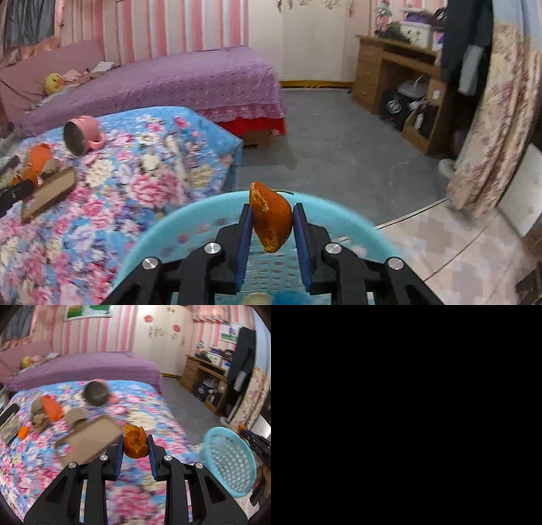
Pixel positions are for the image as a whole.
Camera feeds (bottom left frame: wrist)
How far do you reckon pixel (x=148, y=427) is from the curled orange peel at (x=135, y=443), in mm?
I'd say 134 mm.
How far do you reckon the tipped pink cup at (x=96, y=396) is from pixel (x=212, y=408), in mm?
I'd say 1778 mm.
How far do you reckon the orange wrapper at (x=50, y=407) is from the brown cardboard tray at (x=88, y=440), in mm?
I'd say 155 mm.
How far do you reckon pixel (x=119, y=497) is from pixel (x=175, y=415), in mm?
I'd say 1200 mm.
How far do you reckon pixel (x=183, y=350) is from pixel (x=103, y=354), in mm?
I'd say 2036 mm.
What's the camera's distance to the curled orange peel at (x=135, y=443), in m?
Around 0.106 m.
